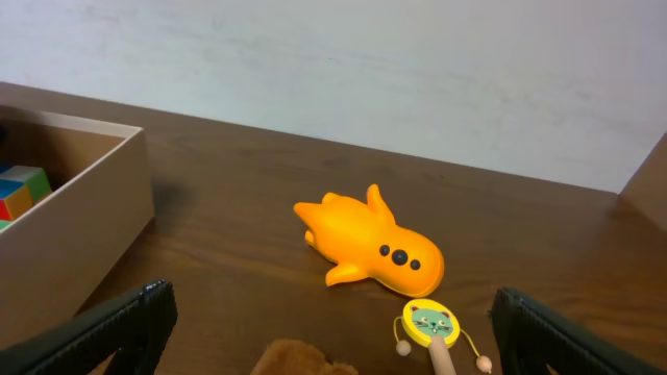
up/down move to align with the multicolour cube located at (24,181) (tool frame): down by 5 cm
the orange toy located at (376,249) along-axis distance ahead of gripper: 18 cm
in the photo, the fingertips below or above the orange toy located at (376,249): below
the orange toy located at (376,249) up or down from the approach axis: down
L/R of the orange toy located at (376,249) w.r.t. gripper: right
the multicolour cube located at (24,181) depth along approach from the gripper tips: 20 cm
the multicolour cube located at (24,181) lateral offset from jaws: left by 28 cm
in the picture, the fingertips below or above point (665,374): above
